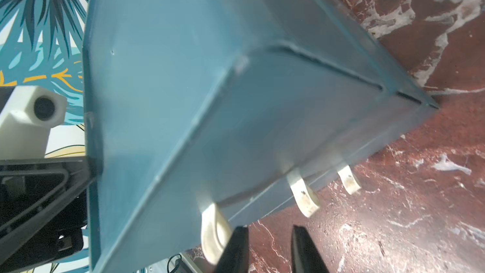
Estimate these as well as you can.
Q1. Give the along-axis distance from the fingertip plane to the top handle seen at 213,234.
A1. Roughly 0.006 meters.

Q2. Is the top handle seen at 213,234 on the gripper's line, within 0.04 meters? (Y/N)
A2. Y.

